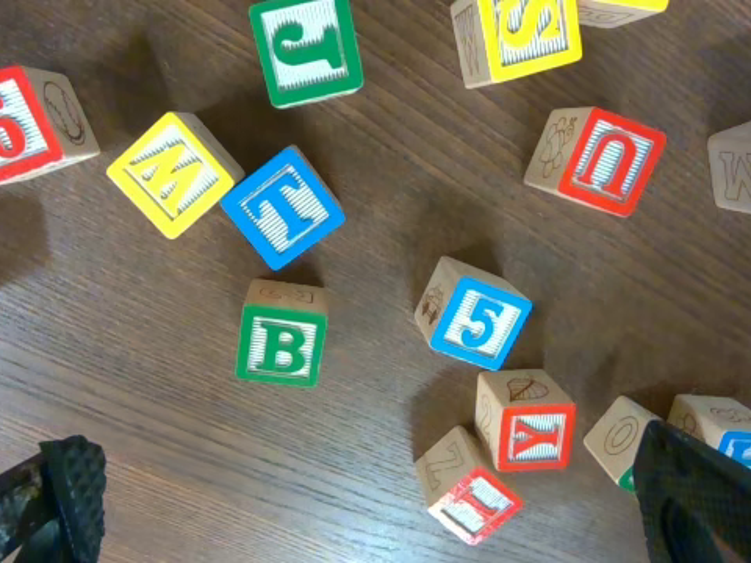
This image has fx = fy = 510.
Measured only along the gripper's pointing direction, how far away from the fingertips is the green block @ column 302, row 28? Roughly 10.0 cm
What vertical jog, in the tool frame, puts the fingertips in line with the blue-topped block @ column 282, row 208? 2.0 cm up
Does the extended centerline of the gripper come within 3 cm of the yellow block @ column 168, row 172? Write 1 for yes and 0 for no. 0
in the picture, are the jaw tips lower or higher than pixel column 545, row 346 Lower
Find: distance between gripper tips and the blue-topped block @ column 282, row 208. Roughly 9.6 cm
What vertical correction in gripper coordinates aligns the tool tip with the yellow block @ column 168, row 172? 3.2 cm up
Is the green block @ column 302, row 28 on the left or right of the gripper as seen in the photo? Left
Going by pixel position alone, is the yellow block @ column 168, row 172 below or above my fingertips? Above
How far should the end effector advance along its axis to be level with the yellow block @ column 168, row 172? Roughly 9.1 cm
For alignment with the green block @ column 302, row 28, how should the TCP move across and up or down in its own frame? 1.5 cm left, then 7.4 cm up
